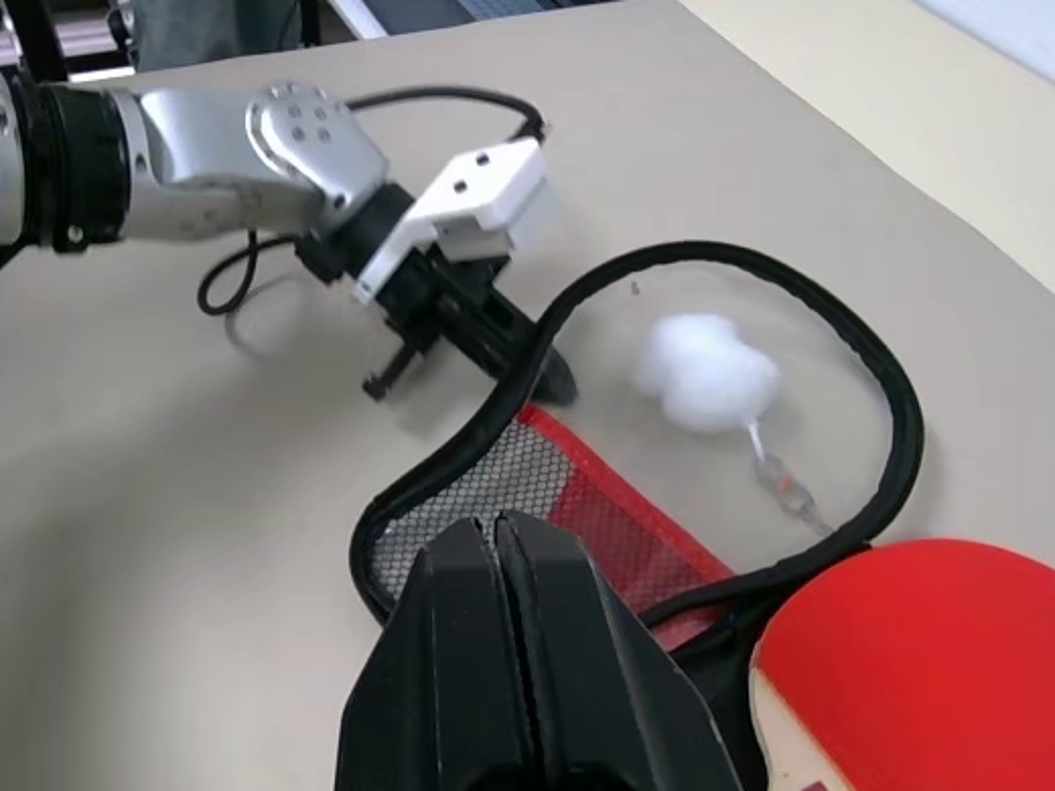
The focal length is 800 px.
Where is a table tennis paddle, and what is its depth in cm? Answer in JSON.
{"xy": [913, 676], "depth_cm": 29.4}
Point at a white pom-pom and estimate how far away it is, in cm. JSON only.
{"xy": [715, 384], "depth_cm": 37.2}
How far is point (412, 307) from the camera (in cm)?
36.2
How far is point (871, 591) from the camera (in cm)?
31.4
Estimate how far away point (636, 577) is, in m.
0.32
